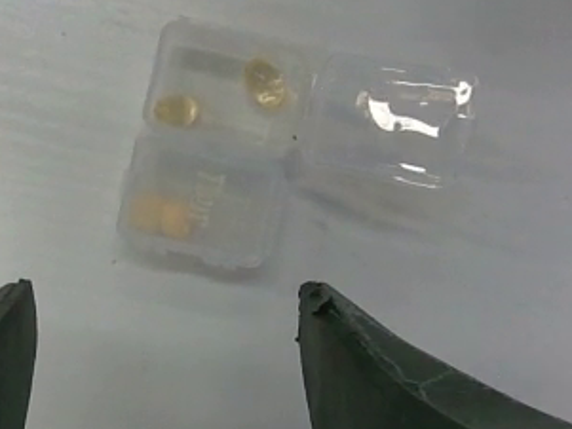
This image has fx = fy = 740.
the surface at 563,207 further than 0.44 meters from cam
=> Nope.
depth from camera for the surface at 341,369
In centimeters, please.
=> About 11.4 centimeters.
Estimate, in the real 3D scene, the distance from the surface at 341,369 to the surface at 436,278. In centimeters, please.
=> About 11.4 centimeters.
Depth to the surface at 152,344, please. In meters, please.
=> About 0.206 meters.
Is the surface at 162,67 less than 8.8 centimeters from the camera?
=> Nope.
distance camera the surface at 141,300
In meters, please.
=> About 0.204 meters.
